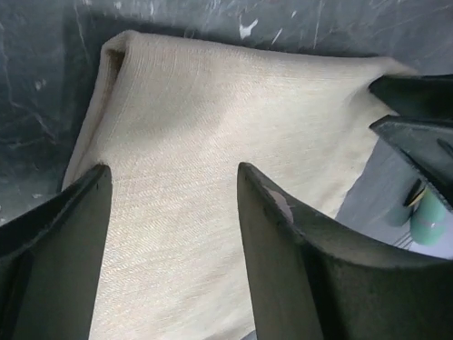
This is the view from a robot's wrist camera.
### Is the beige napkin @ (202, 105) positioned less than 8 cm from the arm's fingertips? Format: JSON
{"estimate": true}

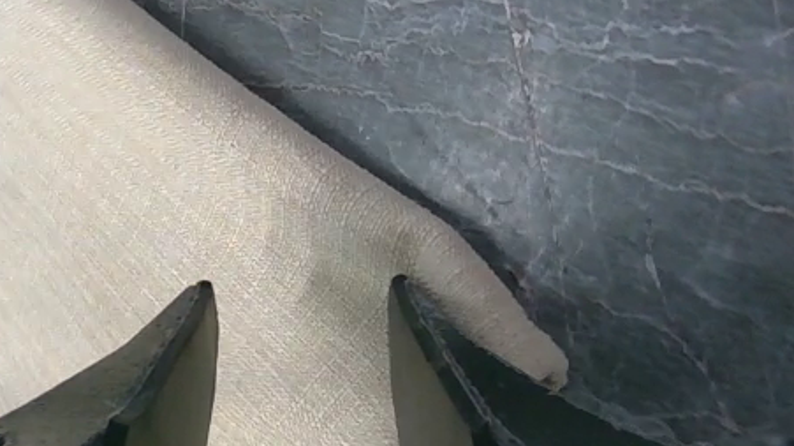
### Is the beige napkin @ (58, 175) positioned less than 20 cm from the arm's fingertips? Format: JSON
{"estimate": true}

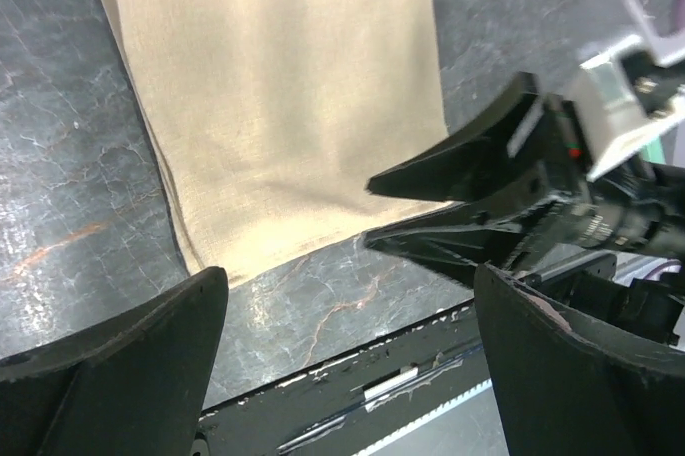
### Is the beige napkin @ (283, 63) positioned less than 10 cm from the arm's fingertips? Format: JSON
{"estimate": false}

